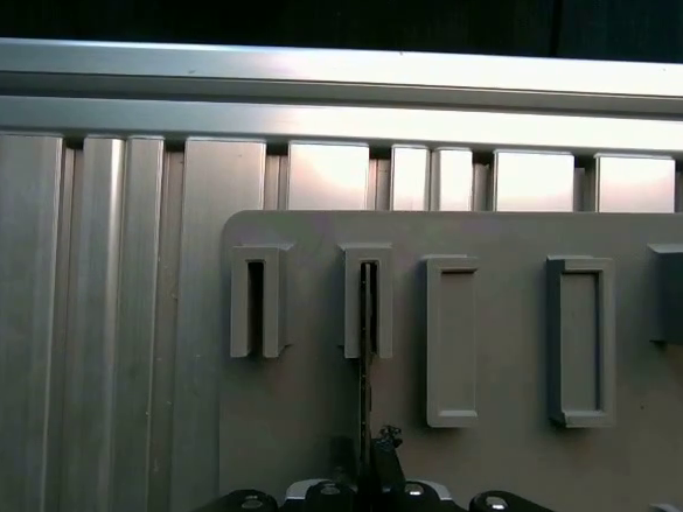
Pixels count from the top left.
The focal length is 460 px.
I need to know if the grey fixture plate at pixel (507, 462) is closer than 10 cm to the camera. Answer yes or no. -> no
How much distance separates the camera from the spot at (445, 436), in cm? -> 17.0 cm
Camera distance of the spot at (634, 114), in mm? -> 182 mm
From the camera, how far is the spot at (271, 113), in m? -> 0.177 m
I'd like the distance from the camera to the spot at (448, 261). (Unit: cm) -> 16.0 cm
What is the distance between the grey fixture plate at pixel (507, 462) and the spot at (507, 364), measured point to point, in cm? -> 3.6 cm
